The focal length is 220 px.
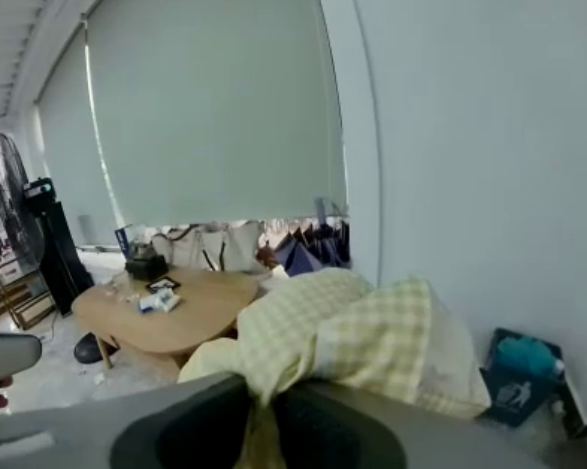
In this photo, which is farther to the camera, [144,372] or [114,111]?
[114,111]

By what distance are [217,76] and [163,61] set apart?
1.355ft

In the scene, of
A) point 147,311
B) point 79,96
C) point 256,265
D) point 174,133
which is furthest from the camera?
point 79,96

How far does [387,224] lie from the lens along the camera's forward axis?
2.269ft

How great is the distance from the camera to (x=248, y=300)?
2.278 ft

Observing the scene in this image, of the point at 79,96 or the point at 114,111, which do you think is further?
the point at 79,96

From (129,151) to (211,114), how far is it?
30.05 inches

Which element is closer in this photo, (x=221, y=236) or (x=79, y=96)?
(x=221, y=236)

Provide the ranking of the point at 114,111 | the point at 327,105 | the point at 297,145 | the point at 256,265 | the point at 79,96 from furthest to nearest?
1. the point at 79,96
2. the point at 114,111
3. the point at 256,265
4. the point at 297,145
5. the point at 327,105

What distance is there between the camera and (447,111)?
0.538 m

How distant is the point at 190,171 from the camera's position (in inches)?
43.61

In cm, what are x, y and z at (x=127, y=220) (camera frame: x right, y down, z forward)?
(-127.2, -14.0, 148.1)

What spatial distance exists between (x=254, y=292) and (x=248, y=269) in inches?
8.19

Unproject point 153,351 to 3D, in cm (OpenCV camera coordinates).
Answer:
(-36.9, 30.7, 47.8)

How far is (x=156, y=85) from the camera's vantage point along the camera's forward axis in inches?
40.04

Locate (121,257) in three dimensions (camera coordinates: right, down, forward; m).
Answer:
(-1.492, 0.172, 1.633)

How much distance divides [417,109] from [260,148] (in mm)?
600

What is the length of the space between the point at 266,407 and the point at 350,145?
2.252 feet

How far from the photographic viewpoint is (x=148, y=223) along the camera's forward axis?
54.47 inches

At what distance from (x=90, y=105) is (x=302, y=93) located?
1.803 meters

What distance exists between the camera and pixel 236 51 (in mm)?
823

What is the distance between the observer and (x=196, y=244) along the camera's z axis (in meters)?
1.051

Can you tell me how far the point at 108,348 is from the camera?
95.8cm
